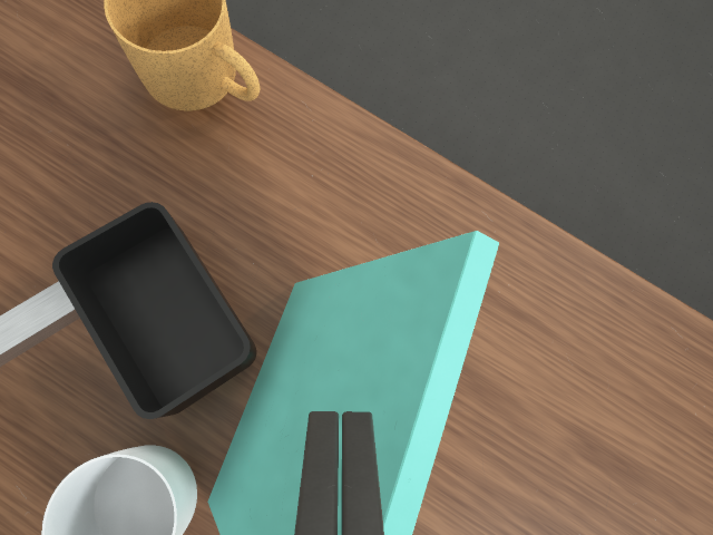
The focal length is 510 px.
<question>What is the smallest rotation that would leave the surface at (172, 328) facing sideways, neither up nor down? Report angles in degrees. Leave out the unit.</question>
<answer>90</answer>
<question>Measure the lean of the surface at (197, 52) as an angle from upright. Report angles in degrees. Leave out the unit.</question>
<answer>0</answer>
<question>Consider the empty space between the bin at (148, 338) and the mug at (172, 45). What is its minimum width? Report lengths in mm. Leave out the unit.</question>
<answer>99</answer>
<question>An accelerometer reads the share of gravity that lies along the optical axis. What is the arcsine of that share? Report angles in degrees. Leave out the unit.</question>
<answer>75</answer>
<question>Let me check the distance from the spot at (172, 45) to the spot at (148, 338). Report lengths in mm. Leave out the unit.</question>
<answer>249</answer>
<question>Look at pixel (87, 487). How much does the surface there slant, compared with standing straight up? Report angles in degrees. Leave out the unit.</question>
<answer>2</answer>
